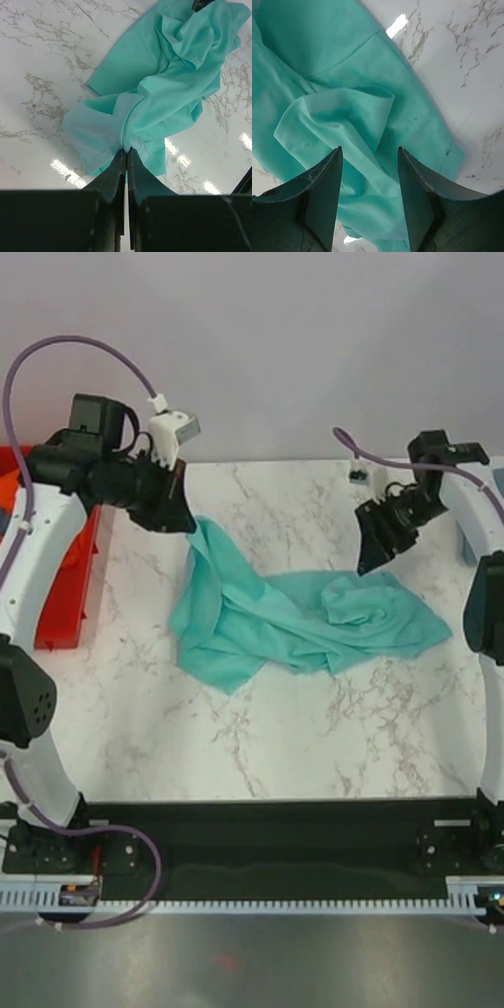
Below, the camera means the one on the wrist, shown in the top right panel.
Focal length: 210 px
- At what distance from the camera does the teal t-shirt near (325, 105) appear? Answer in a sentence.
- The range from the camera to the teal t-shirt near (325, 105) is 18.7 centimetres.
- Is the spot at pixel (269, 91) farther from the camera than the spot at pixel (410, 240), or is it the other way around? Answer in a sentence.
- Measured from the camera, the farther of the spot at pixel (269, 91) and the spot at pixel (410, 240) is the spot at pixel (269, 91).
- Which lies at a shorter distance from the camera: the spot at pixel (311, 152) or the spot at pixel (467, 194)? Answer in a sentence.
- Comparing the spot at pixel (311, 152) and the spot at pixel (467, 194), the smaller distance from the camera belongs to the spot at pixel (467, 194).
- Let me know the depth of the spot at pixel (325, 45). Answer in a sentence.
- Relative to the camera, the spot at pixel (325, 45) sits at a depth of 21.5 centimetres.
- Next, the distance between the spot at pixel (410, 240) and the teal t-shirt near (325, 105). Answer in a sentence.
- The distance of the spot at pixel (410, 240) from the teal t-shirt near (325, 105) is about 13.0 centimetres.
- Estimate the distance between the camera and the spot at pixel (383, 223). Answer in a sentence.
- The estimated depth of the spot at pixel (383, 223) from the camera is 19.5 centimetres.
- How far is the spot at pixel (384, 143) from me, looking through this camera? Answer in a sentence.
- Measured from the camera, the spot at pixel (384, 143) is 21.6 centimetres away.
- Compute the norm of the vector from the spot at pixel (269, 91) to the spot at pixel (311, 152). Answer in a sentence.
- As the crow flies, the spot at pixel (269, 91) to the spot at pixel (311, 152) is 7.6 centimetres.
